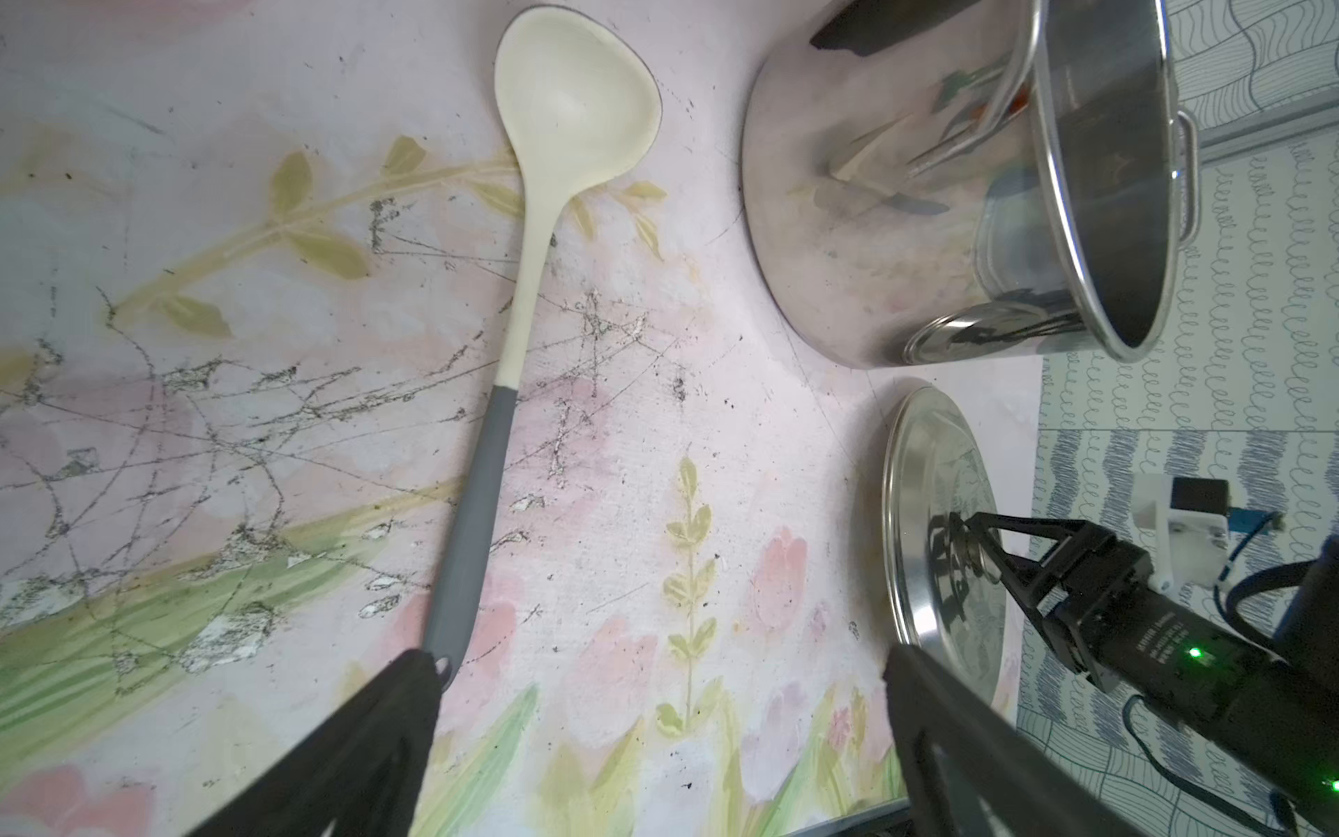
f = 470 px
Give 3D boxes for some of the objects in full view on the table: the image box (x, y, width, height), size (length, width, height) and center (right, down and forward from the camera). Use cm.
- white ladle: [423, 6, 239, 682], [28.5, 7.9, 4.6], [-7.6, -3.9, 20.7] cm

